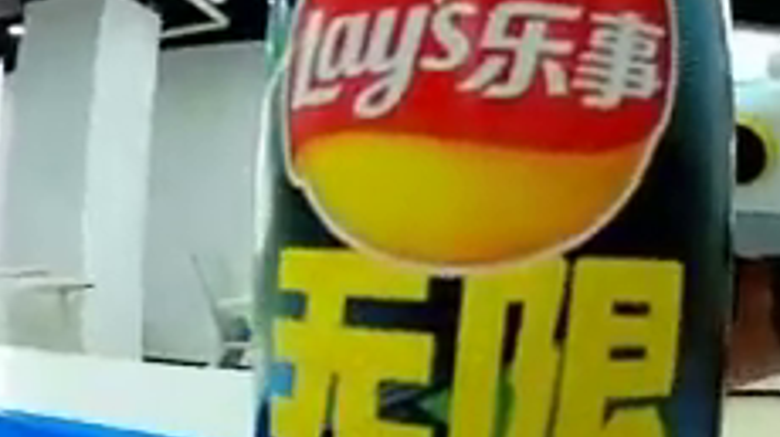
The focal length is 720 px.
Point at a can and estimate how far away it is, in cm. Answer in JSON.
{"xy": [496, 171], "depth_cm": 6.6}
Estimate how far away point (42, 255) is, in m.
3.61
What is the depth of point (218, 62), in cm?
483.8
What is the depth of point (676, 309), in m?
0.07
